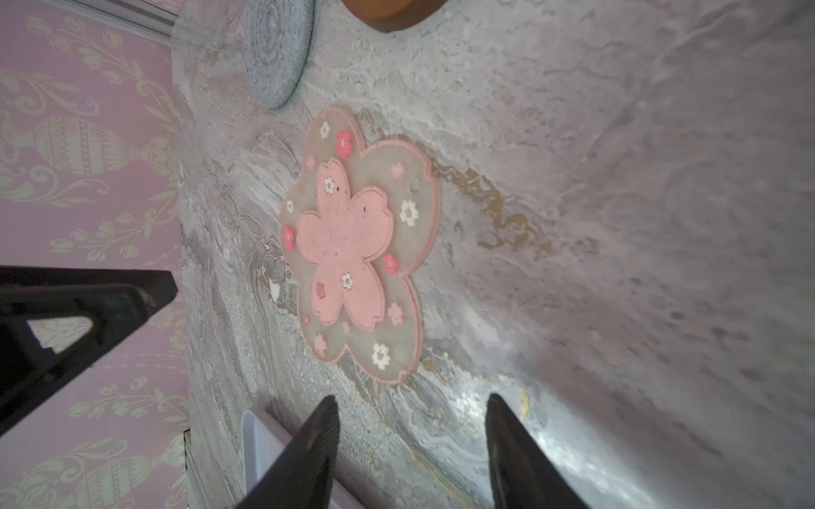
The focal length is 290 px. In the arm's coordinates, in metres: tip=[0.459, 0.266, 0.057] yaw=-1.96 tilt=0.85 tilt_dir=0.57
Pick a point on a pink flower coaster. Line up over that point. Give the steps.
Pink flower coaster: at (361, 205)
Going straight down, the gripper lands at: (467, 371)
Error right in the picture ~ -0.066 m
Error up in the picture ~ 0.071 m
Picture right, in the arm's axes = (cos(yaw), sin(yaw)) = (cos(-1.96), sin(-1.96)) = (-0.379, -0.925)
Picture up, in the arm's axes = (-sin(yaw), cos(yaw)) = (0.925, -0.379)
Move = error right * picture right + error up * picture up = -0.066 * (-0.379, -0.925) + 0.071 * (0.925, -0.379) = (0.091, 0.034) m
Target = tip + move = (0.459, 0.266) + (0.091, 0.034) = (0.550, 0.300) m
Distance to move = sqrt(0.091**2 + 0.034**2) = 0.097 m
Already lined up (within 0.02 m)? 0.097 >= 0.02, so no
